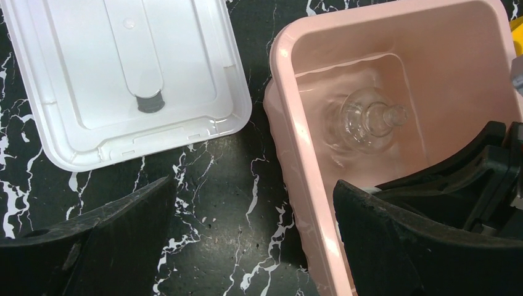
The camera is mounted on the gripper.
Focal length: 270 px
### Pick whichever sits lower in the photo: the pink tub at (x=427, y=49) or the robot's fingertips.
the robot's fingertips

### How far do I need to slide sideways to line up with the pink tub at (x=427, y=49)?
right by 18.2 cm

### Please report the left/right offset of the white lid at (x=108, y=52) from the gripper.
left by 16.1 cm

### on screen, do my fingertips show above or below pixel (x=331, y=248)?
above

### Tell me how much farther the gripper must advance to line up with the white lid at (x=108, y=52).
approx. 18.4 cm

